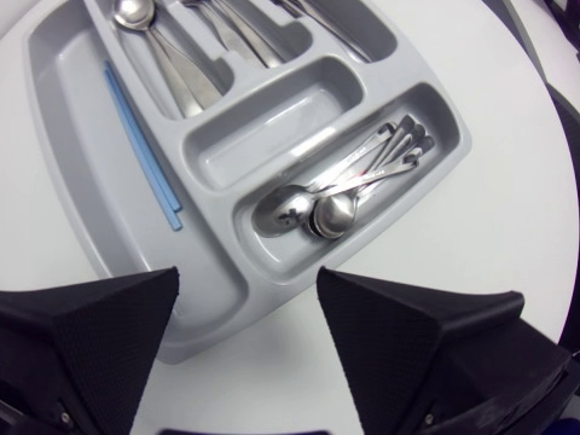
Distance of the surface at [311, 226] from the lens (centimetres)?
18.0 centimetres
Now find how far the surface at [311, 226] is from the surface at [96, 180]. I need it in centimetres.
17.3 centimetres
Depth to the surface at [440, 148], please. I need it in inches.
8.1 inches
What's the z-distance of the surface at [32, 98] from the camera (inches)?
5.2 inches
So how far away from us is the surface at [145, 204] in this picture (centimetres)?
18.8 centimetres
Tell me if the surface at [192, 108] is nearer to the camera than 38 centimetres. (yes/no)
Yes
